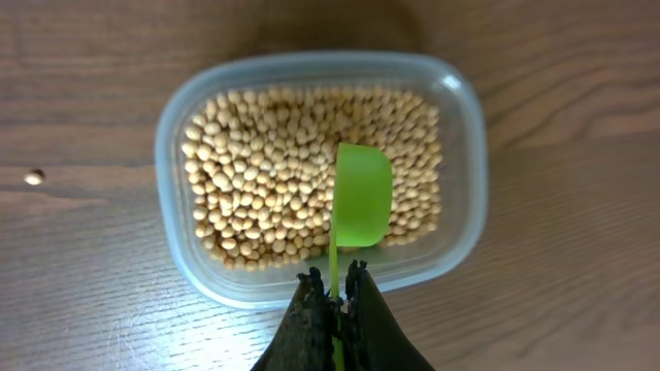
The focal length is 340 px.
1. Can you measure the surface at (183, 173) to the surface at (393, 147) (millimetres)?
113mm.
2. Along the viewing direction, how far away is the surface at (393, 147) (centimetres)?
19.3cm.
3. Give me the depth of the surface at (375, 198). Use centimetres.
12.5cm.
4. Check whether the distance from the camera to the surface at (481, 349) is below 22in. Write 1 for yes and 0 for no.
1
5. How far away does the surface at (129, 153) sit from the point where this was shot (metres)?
0.208m.
